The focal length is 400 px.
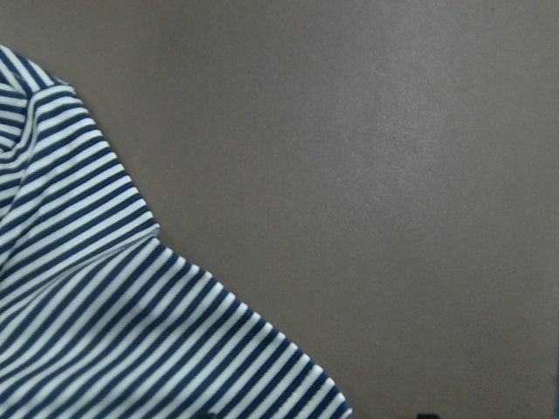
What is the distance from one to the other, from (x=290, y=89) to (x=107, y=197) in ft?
0.307

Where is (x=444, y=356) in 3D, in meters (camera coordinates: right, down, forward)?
(0.064, 0.058, 0.158)

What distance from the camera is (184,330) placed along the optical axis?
159 mm

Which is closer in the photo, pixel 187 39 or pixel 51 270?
pixel 51 270

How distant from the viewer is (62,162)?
0.171m

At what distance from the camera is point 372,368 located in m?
0.157

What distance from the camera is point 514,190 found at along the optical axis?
0.568ft

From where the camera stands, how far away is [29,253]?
6.49 inches

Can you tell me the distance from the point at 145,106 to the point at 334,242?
104mm

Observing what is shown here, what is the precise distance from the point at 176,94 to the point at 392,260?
121 millimetres

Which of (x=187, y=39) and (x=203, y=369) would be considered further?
(x=187, y=39)

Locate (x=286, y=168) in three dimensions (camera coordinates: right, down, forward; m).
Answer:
(0.002, -0.017, 0.176)

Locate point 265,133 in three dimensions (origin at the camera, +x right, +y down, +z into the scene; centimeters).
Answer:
(-0.7, -3.4, 18.0)

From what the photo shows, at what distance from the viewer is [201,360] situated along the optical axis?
0.515 ft

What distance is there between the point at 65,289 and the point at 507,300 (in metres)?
0.175

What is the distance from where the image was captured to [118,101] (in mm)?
185

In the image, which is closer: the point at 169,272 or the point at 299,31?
the point at 169,272

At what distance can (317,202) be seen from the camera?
173mm

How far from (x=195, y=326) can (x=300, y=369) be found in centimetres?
4.4

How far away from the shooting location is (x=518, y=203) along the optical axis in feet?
0.564

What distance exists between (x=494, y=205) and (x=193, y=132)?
0.134m
